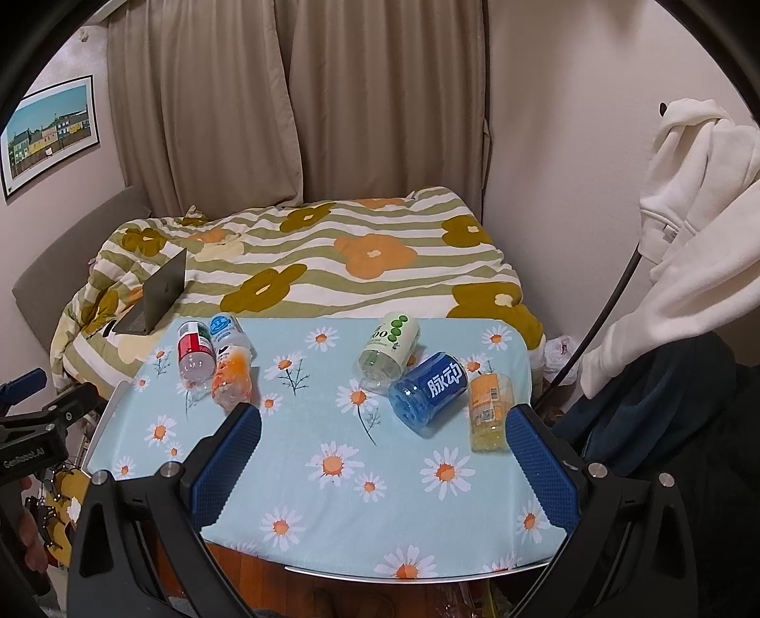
Question: Compared to 91 millimetres, is the blue cup at pixel (x=421, y=393) wider?
Answer: No.

Question: Okay, and how long is the blue cup at pixel (x=421, y=393) in mm?
Answer: 102

